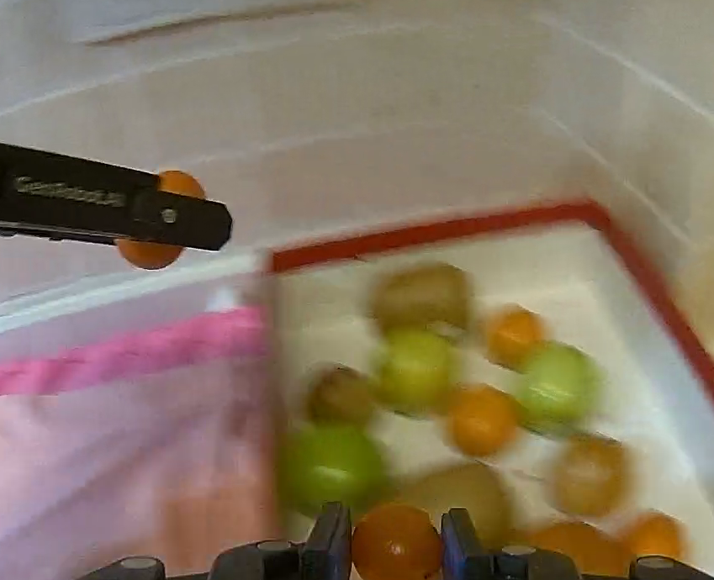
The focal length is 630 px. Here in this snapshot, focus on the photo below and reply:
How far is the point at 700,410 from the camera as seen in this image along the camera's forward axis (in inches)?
11.33

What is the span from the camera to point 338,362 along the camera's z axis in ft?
1.286

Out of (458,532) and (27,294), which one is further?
(27,294)

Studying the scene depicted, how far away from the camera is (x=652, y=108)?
1.067ft

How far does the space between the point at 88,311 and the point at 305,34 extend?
0.258 m

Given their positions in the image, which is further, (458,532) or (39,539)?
(39,539)

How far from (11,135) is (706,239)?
0.438 m

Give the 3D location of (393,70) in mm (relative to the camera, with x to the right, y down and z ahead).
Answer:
(23, -153, 417)

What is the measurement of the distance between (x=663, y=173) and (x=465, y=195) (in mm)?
185

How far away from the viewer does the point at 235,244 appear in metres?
0.471

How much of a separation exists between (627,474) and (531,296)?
6.57 inches

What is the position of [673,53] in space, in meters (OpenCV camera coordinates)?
(0.166, -0.133, 0.292)

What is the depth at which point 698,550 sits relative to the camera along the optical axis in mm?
254

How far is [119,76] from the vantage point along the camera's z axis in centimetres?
37.5

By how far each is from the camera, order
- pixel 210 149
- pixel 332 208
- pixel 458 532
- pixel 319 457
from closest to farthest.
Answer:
pixel 458 532 → pixel 319 457 → pixel 210 149 → pixel 332 208

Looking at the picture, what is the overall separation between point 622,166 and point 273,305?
0.234 meters

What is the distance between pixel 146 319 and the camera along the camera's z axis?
0.469 meters

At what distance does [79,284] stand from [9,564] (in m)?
0.225

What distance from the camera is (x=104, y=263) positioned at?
0.453 metres

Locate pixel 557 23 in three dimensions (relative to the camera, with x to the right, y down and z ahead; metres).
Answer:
(0.139, -0.194, 0.405)

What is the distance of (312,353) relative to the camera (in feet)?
1.315

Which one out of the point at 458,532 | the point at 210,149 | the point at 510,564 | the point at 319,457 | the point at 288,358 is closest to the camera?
the point at 510,564

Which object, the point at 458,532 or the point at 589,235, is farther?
the point at 589,235
